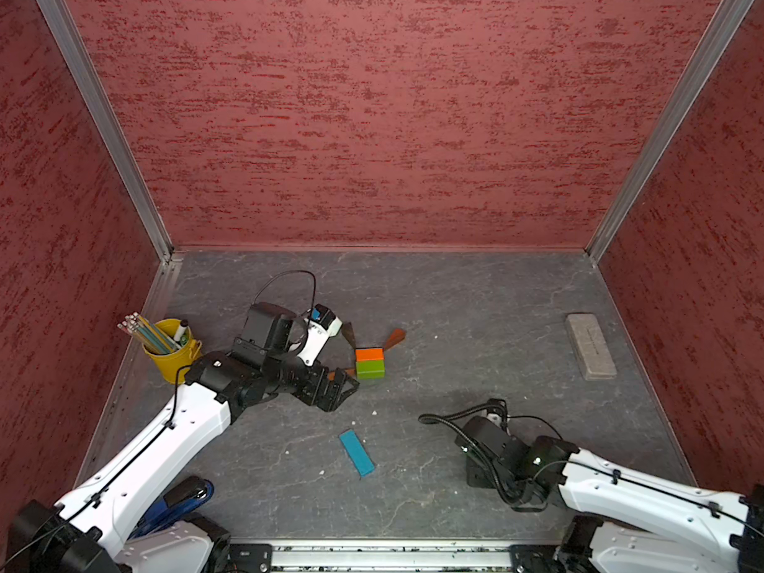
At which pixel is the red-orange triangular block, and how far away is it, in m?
(397, 335), 1.038 m
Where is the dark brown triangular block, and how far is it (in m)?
(349, 334), 1.035 m
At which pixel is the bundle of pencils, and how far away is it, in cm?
(152, 336), 89.1 cm
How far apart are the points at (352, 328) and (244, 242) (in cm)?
42.8
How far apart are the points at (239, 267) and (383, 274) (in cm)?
38.1
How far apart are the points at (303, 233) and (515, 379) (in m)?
0.65
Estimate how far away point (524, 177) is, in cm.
107.9
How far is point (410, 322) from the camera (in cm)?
108.0
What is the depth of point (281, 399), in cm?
68.8
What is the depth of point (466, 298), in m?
1.14
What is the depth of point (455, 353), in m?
1.03
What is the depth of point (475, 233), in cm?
122.1
